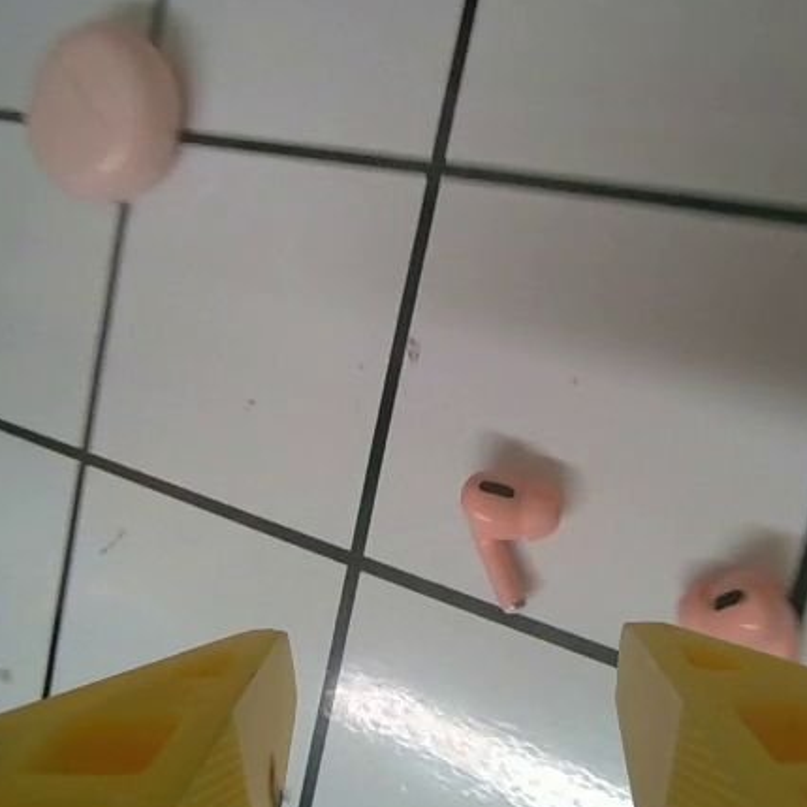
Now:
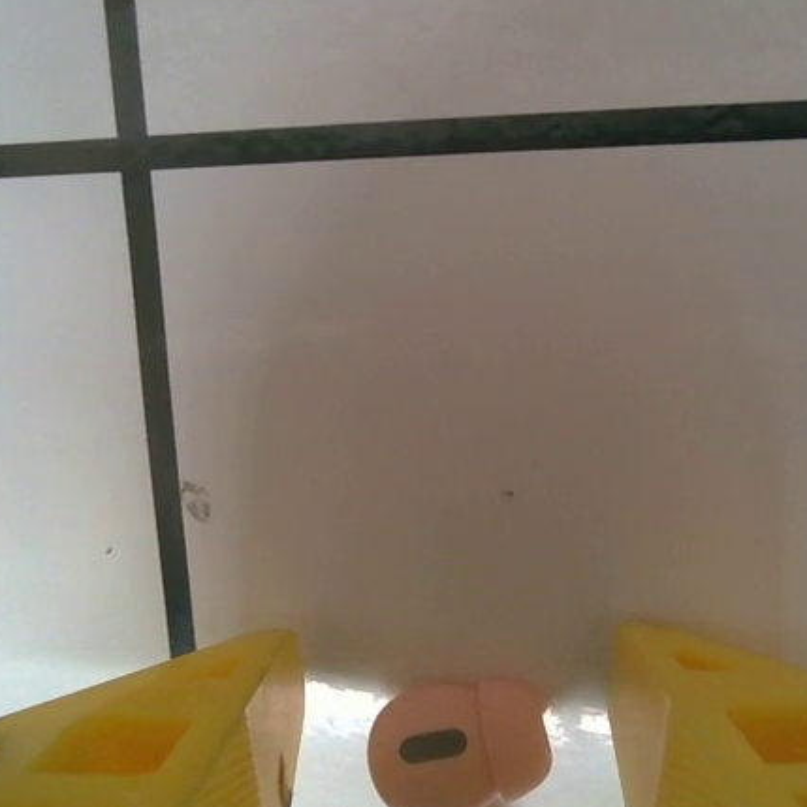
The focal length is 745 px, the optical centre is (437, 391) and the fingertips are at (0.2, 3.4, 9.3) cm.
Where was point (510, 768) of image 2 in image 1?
[532, 517]
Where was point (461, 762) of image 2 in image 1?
[507, 502]
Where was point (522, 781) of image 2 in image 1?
[537, 530]
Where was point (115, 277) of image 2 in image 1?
[409, 224]
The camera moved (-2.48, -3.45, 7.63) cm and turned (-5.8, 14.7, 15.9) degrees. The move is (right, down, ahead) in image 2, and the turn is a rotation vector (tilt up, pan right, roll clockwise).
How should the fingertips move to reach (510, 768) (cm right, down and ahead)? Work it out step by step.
Match in image 1: (532, 517)
Lens distortion: small
Without the rotation = (532, 517) rotated by (5.8, -14.7, -15.9) degrees = (362, 437)
Disparity in y = 437 - 768 = -331 px
Pixels from centre = 437 - 391 = 46 px
Depth = (focal length * move down - pixels from centre * move ahead) / disparity = (745 * (-3.45) - 46 * 7.63) / (-331) = (-2570.25 - 350.98) / (-331) = -2921.23 / (-331) = 8.8 cm
Right of the camera = (x - centre x) * depth / focal length = (510 - 437) * 8.8 / 745 = 0.9 cm
Down from the camera = (y - centre y) * depth / focal length = (768 - 391) * 8.8 / 745 = 4.5 cm
Offset = (right, down, depth) - fingertips = (0.9, 4.5, 8.8) - (0.2, 3.4, 9.3) = (0.7, 1.1, -0.5) cm
Between the fingers? yes
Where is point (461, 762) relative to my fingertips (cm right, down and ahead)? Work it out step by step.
Match in image 1: (507, 502)
Lens distortion: small
Without the rotation = (507, 502) rotated by (5.8, -14.7, -15.9) degrees = (335, 430)
Disparity in y = 430 - 762 = -332 px
Pixels from centre = 430 - 391 = 39 px
Depth = (focal length * move down - pixels from centre * move ahead) / disparity = (745 * (-3.45) - 39 * 7.63) / (-332) = (-2570.25 - 297.57) / (-332) = -2867.82 / (-332) = 8.6 cm
Right of the camera = (x - centre x) * depth / focal length = (461 - 437) * 8.6 / 745 = 0.3 cm
Down from the camera = (y - centre y) * depth / focal length = (762 - 391) * 8.6 / 745 = 4.3 cm
Offset = (right, down, depth) - fingertips = (0.3, 4.3, 8.6) - (0.2, 3.4, 9.3) = (0.1, 0.9, -0.7) cm
Between the fingers? yes
